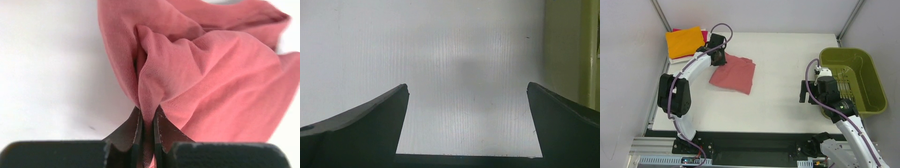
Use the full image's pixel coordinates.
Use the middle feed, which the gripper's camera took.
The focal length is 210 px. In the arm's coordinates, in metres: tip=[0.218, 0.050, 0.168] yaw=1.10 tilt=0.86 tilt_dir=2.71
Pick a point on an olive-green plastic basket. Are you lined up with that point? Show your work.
Olive-green plastic basket: pixel (568, 41)
Going straight down, the gripper lands at: (472, 71)
Error right in the picture ≈ 0.083 m
Error up in the picture ≈ 0.035 m
Picture right, in the arm's axes = (cos(yaw), sin(yaw)) = (cos(1.10), sin(1.10)) = (0.454, 0.891)
Picture up, in the arm's axes = (-sin(yaw), cos(yaw)) = (-0.891, 0.454)
Move = error right * picture right + error up * picture up = 0.083 * (0.454, 0.891) + 0.035 * (-0.891, 0.454) = (0.006, 0.090) m
New position = tip + move = (0.218, 0.050) + (0.006, 0.090) = (0.224, 0.140) m
Length of the move = sqrt(0.006^2 + 0.090^2) = 0.090 m
Lined up (within 0.02 m)? 0.090 >= 0.02, so no
